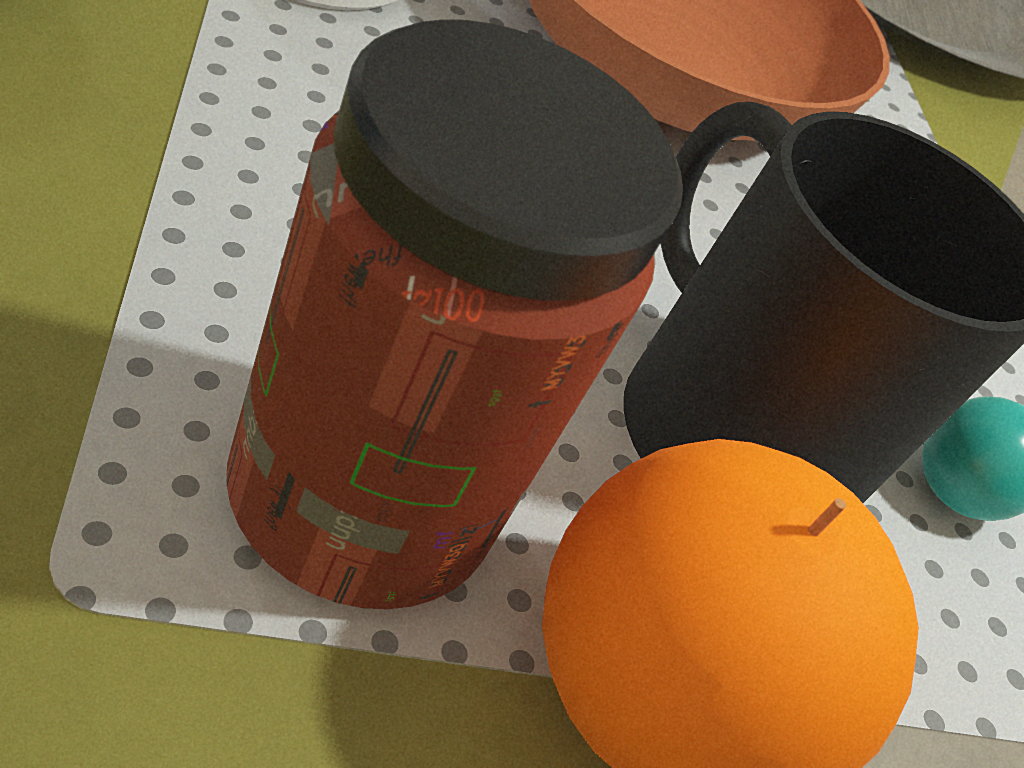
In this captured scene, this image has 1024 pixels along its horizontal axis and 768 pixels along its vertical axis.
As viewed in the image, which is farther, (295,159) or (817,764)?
(295,159)

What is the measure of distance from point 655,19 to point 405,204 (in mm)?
364

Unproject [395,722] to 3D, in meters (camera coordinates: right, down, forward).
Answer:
(-0.026, 0.077, 0.252)

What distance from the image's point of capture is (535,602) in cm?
28.5

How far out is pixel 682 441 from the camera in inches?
12.40

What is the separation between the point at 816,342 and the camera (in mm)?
273

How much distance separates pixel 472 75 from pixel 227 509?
126 millimetres

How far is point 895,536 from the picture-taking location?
34.8 cm

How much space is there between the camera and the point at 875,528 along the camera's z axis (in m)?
0.240

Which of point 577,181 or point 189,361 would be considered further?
point 189,361

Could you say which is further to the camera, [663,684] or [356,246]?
[663,684]

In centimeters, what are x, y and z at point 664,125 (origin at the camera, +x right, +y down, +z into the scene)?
(6.3, -10.7, 46.0)

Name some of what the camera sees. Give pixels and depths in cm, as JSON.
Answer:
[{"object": "mug", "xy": [818, 312], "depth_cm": 26.9}]

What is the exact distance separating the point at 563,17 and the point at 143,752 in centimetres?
29.5

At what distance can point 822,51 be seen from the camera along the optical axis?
499mm

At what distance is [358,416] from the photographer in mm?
214

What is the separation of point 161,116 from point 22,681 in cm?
19.5

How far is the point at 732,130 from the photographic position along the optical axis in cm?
32.8
